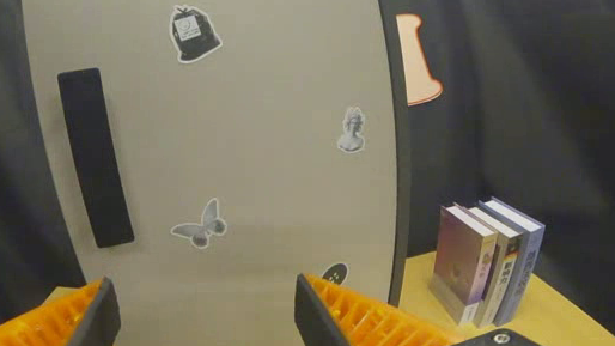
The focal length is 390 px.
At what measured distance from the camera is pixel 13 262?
33.49 inches

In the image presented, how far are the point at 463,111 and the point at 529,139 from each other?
0.251 metres

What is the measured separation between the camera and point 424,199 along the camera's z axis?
1.204 meters

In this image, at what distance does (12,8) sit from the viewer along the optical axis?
2.613ft

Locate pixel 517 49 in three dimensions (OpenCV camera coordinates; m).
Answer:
(0.661, -0.379, 1.016)

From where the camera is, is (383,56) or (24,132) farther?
(24,132)

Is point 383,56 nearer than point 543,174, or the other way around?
point 383,56

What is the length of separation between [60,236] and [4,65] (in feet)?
1.907

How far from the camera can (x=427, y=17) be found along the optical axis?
3.732 ft

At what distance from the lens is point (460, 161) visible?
1216 mm

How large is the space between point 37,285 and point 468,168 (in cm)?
136.8

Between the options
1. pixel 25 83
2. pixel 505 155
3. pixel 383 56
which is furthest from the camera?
pixel 505 155

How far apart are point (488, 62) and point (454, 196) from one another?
1.621 feet

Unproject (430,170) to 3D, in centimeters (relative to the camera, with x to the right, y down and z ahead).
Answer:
(38.6, 0.2, 119.3)

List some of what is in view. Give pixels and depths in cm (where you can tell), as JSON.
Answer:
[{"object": "dark side panel", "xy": [402, 149], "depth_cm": 41.7}, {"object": "dark vertical handle", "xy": [96, 157]}, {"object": "cabinet", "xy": [198, 89]}]

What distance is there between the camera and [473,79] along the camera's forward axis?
47.02 inches

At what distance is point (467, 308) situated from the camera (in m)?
0.643

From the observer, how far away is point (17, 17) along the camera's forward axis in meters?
0.806
